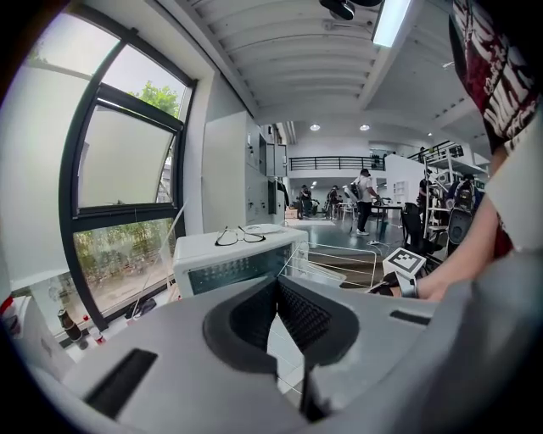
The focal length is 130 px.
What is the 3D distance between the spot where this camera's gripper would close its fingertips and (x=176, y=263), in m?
0.24

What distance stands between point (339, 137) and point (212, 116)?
597.3 centimetres

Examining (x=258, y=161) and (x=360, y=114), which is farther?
(x=360, y=114)

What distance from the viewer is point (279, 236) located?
0.41 metres

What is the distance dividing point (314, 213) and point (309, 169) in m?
2.05

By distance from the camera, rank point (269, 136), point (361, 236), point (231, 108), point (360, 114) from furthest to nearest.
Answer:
point (269, 136), point (361, 236), point (360, 114), point (231, 108)

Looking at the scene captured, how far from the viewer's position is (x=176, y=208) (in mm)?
1006

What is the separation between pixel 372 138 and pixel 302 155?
3.50 meters

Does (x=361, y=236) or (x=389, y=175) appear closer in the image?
(x=361, y=236)

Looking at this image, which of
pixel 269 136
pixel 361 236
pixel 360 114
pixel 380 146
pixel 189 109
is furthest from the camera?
pixel 380 146

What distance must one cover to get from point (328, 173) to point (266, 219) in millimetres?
5112

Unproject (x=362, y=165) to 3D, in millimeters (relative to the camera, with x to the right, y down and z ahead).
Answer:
(4060, -2176, 4961)

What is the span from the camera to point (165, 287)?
82.9 cm

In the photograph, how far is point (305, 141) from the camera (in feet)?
17.98

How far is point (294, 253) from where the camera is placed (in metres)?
0.43

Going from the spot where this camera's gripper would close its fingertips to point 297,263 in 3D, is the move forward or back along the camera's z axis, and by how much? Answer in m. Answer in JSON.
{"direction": "forward", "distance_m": 0.321}

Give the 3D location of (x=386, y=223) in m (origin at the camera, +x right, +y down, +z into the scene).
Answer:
(2.955, 0.267, 2.712)

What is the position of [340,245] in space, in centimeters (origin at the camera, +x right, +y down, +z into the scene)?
(129.4, 62.5, 227.3)

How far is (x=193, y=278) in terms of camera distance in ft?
0.81

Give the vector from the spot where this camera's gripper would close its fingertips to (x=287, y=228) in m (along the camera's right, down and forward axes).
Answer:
(0.046, 0.008, 0.396)

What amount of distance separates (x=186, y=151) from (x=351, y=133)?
6627 mm

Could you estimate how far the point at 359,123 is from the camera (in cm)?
459.5

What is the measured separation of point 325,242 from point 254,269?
2258 mm

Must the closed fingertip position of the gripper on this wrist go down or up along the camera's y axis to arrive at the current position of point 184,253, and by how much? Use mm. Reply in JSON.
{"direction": "down", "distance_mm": 43}

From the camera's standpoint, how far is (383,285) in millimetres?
158

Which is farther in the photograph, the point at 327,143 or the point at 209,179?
the point at 327,143

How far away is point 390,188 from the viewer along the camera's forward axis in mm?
4785
